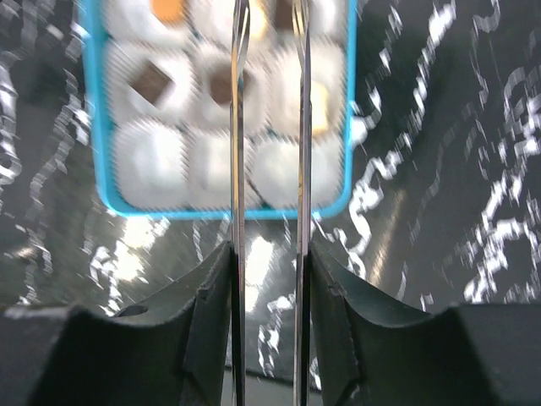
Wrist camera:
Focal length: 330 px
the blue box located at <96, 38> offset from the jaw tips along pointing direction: 16 cm
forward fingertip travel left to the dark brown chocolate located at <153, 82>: 17 cm
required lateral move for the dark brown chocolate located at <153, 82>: left
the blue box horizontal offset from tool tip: 12 cm to the left
